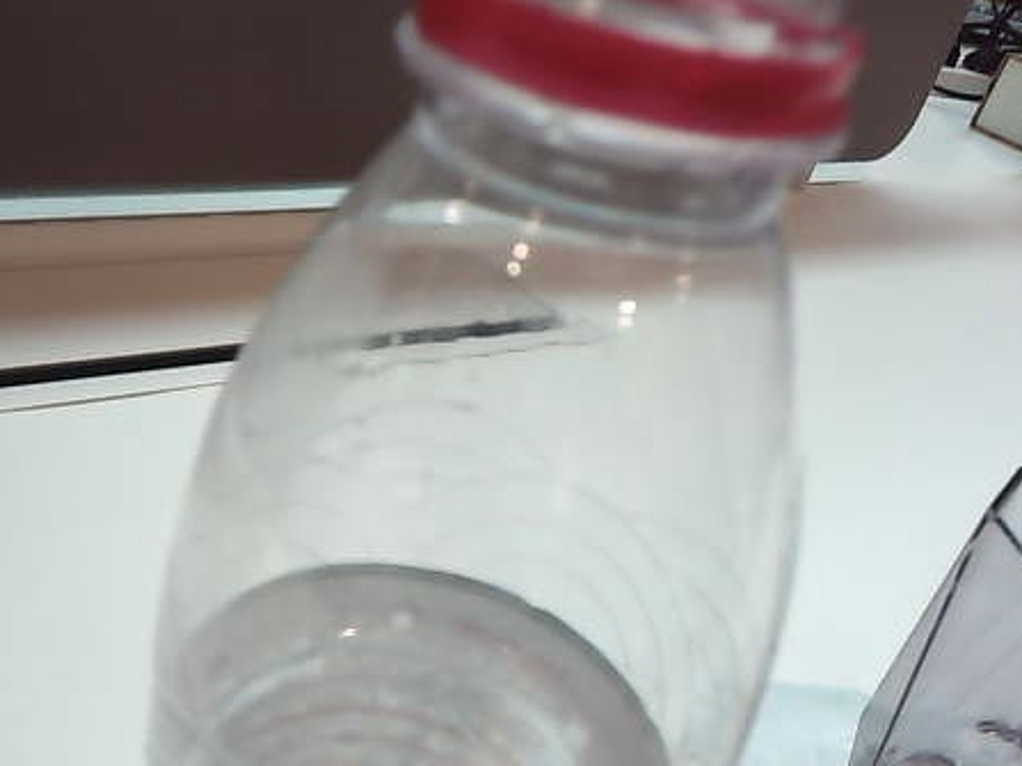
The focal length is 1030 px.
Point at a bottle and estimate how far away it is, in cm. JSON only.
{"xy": [481, 563], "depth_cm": 36.3}
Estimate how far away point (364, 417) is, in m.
0.426
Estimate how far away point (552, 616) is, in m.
0.326
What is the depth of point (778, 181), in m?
0.769
